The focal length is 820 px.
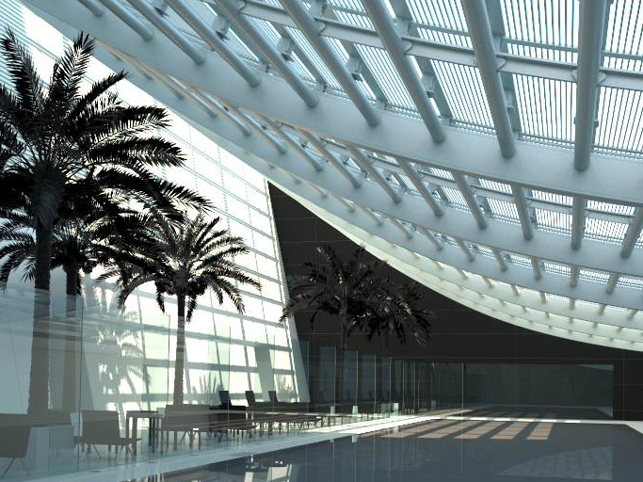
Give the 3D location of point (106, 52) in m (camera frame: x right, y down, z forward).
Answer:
(-5.07, -4.39, 20.44)

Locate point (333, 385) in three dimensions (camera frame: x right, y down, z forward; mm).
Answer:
(381, 4557, 25595)

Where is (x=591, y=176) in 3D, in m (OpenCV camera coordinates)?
(3.48, -0.81, 10.72)

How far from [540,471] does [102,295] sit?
1619 cm

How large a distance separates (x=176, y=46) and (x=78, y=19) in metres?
1.77

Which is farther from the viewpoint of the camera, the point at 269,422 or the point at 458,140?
the point at 269,422

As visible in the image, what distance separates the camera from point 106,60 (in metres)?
20.4

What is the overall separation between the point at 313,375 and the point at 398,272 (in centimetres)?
1989

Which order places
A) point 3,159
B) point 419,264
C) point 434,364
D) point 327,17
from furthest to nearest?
point 434,364 > point 419,264 > point 3,159 > point 327,17

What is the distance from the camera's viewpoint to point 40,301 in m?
11.6

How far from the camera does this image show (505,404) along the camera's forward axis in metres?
38.9

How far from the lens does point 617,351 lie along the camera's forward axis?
3909 cm

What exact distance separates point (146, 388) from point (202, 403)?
7.74 ft

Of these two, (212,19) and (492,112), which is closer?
(492,112)

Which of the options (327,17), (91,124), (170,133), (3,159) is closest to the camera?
(327,17)

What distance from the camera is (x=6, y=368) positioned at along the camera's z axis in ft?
35.3

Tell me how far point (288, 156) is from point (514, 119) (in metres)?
8.51

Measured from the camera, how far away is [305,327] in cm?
4387

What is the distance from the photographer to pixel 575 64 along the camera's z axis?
802cm

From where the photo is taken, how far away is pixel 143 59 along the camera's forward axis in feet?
42.4

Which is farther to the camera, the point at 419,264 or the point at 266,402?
the point at 419,264

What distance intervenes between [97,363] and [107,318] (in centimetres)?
78

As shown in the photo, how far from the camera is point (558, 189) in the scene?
35.4 feet
